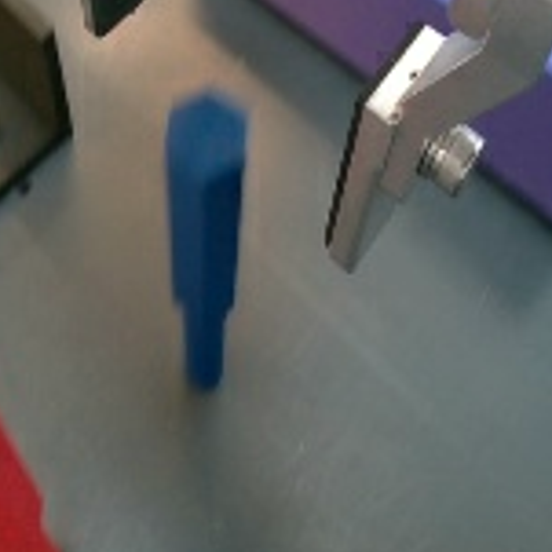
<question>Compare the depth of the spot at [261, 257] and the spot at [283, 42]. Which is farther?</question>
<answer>spot at [283, 42]</answer>
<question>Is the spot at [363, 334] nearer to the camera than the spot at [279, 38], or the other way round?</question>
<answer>spot at [363, 334]</answer>
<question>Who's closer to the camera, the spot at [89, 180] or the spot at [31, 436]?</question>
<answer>spot at [31, 436]</answer>
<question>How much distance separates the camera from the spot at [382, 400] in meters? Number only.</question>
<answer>0.225</answer>
